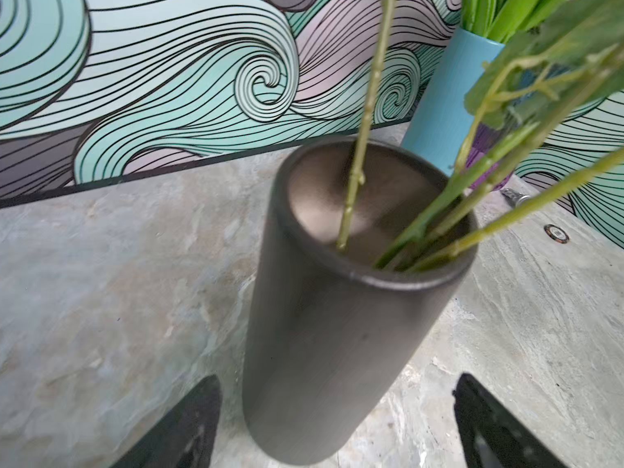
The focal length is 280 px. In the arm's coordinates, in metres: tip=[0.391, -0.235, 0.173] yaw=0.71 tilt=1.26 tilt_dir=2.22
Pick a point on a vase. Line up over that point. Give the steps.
Vase: pixel (441, 122)
Spot straight below the gripper: (306, 447)
Gap right in the picture ~ 0.161 m
Gap up in the picture ~ 0.343 m
Picture right, in the arm's axes = (cos(yaw), sin(yaw)) = (cos(0.71), sin(0.71)) = (0.758, 0.652)
Picture up, in the arm's axes = (-sin(yaw), cos(yaw)) = (-0.652, 0.758)
Move = gap right * picture right + gap up * picture up = 0.161 * (0.758, 0.652) + 0.343 * (-0.652, 0.758) = (-0.102, 0.365) m
Goal = tip + move = (0.391, -0.235) + (-0.102, 0.365) = (0.289, 0.130) m
Length of the move = sqrt((-0.102)**2 + 0.365**2) = 0.379 m
Lined up before the move (within 0.02 m)? 0.379 >= 0.02, so no
